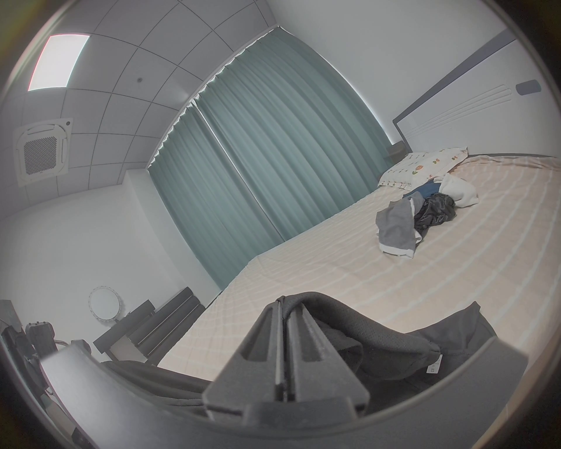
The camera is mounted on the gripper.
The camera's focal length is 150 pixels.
**Quick check: how far is the point at x=207, y=292 from the point at x=296, y=254? Answer in cm.**
216.6 cm

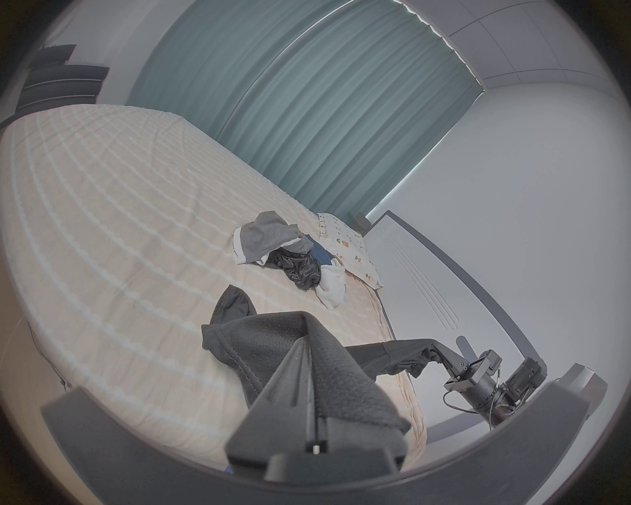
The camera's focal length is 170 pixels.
**Quick check: how far is the point at x=166, y=198 from the point at x=423, y=160? Answer in cm.**
198.5 cm

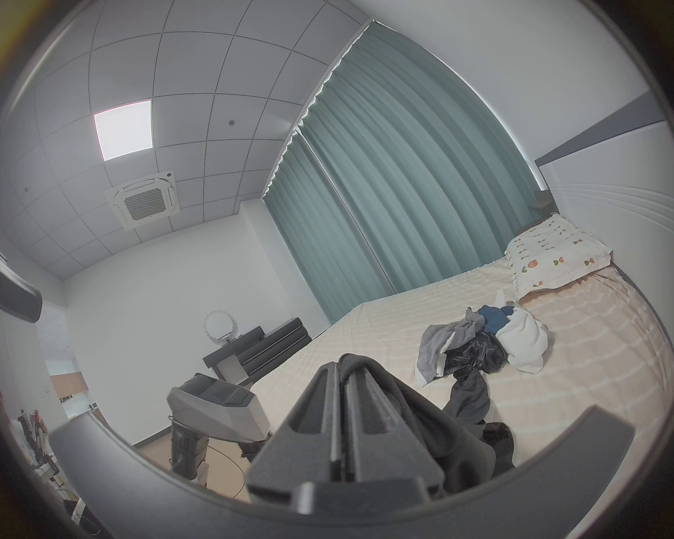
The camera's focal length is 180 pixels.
**Quick check: how far is the point at x=205, y=308 from the point at x=207, y=267? Answer in cm.**
70.1 cm

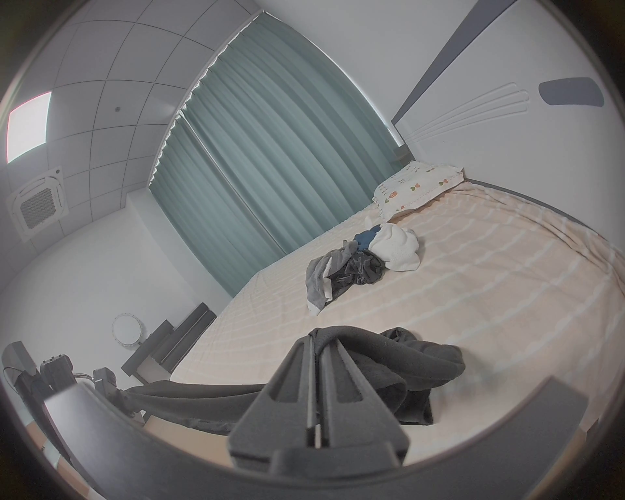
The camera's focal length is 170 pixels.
**Quick check: how far is the point at x=398, y=119 from the point at x=176, y=326? Answer in cm.**
370.2 cm

